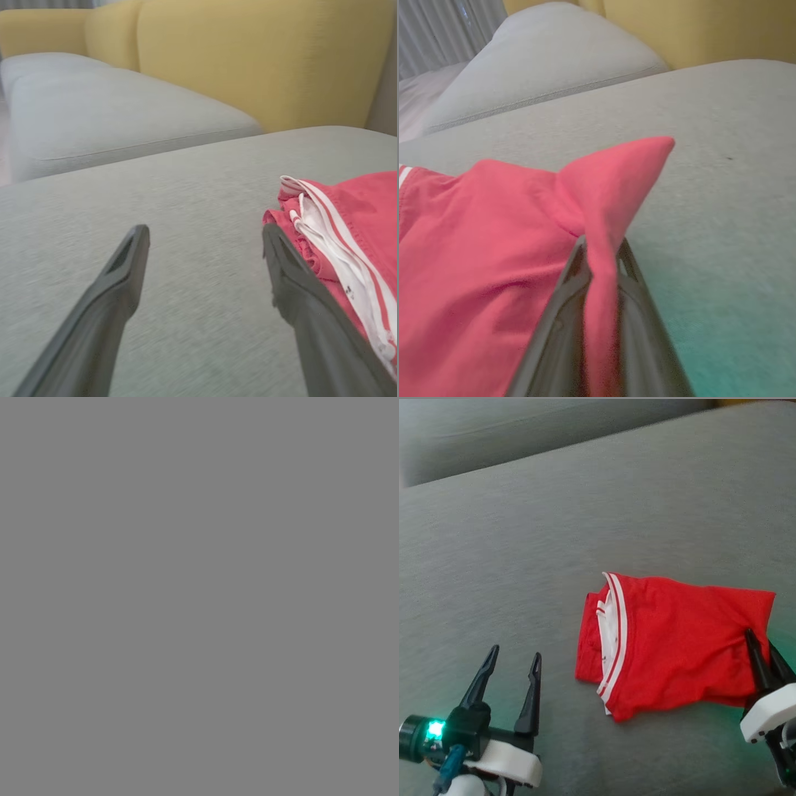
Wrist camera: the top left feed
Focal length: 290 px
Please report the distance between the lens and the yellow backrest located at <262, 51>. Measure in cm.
about 72.2 cm
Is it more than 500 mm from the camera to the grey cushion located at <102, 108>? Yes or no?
yes
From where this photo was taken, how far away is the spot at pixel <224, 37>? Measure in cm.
about 83.2 cm
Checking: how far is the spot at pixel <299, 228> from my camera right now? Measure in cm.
about 20.6 cm
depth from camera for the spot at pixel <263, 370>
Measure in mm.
about 141 mm
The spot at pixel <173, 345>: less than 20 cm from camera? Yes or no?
yes
